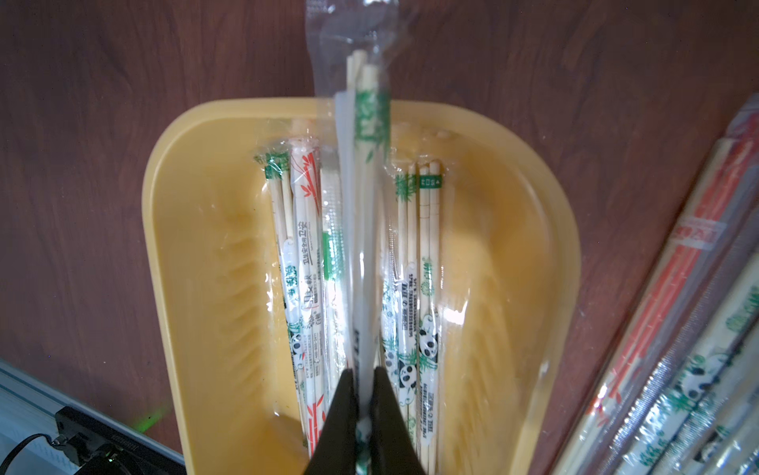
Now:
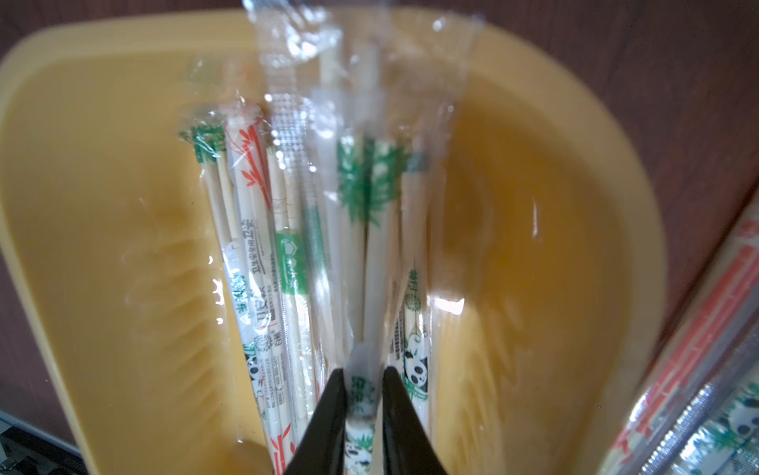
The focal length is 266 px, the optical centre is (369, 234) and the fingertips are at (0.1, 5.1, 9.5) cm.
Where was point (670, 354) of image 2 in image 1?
[631, 330]
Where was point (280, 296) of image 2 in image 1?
[322, 283]
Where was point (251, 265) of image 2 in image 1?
[302, 257]
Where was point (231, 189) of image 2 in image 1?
[291, 198]
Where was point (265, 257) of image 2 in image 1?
[313, 251]
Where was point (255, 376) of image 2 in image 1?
[297, 350]
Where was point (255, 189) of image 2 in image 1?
[310, 199]
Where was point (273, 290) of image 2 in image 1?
[317, 278]
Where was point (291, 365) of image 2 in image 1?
[327, 342]
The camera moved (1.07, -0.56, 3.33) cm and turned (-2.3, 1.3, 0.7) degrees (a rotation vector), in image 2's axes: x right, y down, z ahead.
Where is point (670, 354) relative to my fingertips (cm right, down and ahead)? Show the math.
Same point in image 1: (631, 330)
Lens distortion: small
Corrected for the turn = (631, 330) rotated by (2.3, -1.3, -0.7) degrees = (617, 313)
Shift in x = 617 - 670 = -53 px
Pixels from centre = 617 - 369 = 248 px
Depth = (focal length * move right - pixels from centre * move ahead) / shift = (266 * 1.07 - 248 * 3.33) / (-53) = (284.62 - 825.84) / (-53) = -541.22 / (-53) = 10.2 cm
Right of the camera ~ 11.6 cm
Down from the camera ~ 4.3 cm
From the fingertips = (right, down, depth) - fingertips = (11.6, 4.3, 10.2) - (0.1, 5.1, 9.5) = (11.5, -0.8, 0.7) cm
Between the fingers? no
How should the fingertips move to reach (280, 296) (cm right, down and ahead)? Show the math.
Same point in image 1: (322, 283)
Lens distortion: small
Corrected for the turn = (322, 283) rotated by (2.3, -1.3, -0.7) degrees = (317, 273)
Shift in x = 317 - 280 = 37 px
Pixels from centre = 317 - 369 = -52 px
Depth = (focal length * move right - pixels from centre * move ahead) / shift = (266 * 1.07 - (-52) * 3.33) / 37 = (284.62 - (-173.16)) / 37 = 457.78 / 37 = 12.4 cm
Right of the camera ~ -4.2 cm
Down from the camera ~ 2.7 cm
From the fingertips = (right, down, depth) - fingertips = (-4.2, 2.7, 12.4) - (0.1, 5.1, 9.5) = (-4.3, -2.4, 2.9) cm
Between the fingers? no
